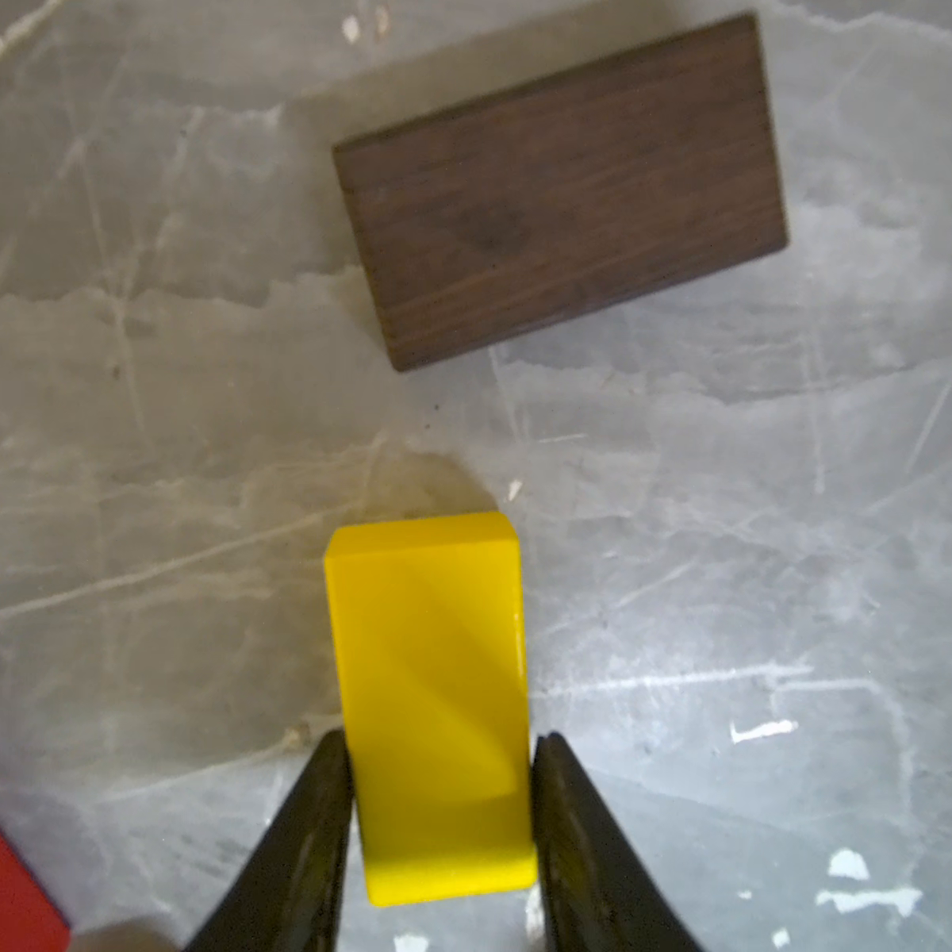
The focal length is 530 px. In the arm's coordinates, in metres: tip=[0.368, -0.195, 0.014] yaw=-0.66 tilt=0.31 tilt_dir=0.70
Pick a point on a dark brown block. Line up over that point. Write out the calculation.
Dark brown block: at (559, 190)
Where the gripper would land: (435, 761)
Error right in the image: about 0.018 m
Error up in the image: about 0.088 m
Image right, in the arm's axes = (cos(yaw), sin(yaw)) = (cos(-0.66), sin(-0.66)) = (0.790, -0.613)
Image up, in the arm's axes = (-sin(yaw), cos(yaw)) = (0.613, 0.790)
Move = error right * image right + error up * image up = 0.018 * (0.790, -0.613) + 0.088 * (0.613, 0.790) = (0.068, 0.058) m
Goal = tip + move = (0.368, -0.195) + (0.068, 0.058) = (0.436, -0.137) m
Distance to move = sqrt(0.068^2 + 0.058^2) = 0.089 m
Lined up before the move (within 0.02 m)? 0.089 >= 0.02, so no
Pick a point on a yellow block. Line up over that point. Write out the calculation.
Yellow block: at (427, 659)
Where the gripper would land: (435, 761)
Error right in the image: about -0.001 m
Error up in the image: about 0.023 m
Image right, in the arm's axes = (cos(yaw), sin(yaw)) = (cos(-0.66), sin(-0.66)) = (0.790, -0.613)
Image up, in the arm's axes = (-sin(yaw), cos(yaw)) = (0.613, 0.790)
Move = error right * image right + error up * image up = -0.001 * (0.790, -0.613) + 0.023 * (0.613, 0.790) = (0.013, 0.019) m
Goal = tip + move = (0.368, -0.195) + (0.013, 0.019) = (0.381, -0.176) m
Distance to move = sqrt(0.013^2 + 0.019^2) = 0.023 m
Lined up before the move (within 0.02 m)? 0.023 >= 0.02, so no
